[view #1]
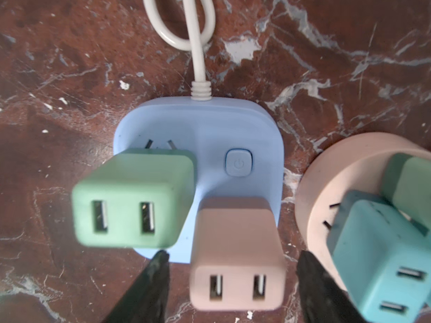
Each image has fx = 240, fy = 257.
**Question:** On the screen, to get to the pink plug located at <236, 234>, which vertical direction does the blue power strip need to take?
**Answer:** Down

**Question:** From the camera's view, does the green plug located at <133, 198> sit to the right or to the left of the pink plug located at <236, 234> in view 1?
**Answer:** Left

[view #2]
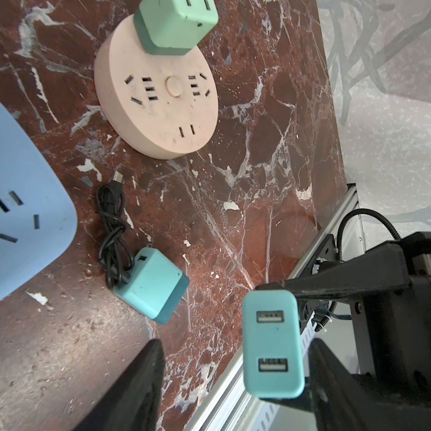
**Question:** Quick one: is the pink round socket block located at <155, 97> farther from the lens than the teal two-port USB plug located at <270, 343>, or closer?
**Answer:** Farther

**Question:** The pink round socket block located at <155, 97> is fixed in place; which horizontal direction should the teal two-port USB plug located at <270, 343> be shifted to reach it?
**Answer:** Left

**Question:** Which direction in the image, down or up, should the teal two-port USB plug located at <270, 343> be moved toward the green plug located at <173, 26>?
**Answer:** Up

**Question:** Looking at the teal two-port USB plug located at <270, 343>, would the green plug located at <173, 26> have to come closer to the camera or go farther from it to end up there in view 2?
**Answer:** Closer

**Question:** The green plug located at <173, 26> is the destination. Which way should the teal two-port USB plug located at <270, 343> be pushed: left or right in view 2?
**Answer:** Left

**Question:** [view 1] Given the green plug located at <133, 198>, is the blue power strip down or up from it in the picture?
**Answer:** Up

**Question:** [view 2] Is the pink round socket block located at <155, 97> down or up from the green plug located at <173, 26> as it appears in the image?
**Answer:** Down

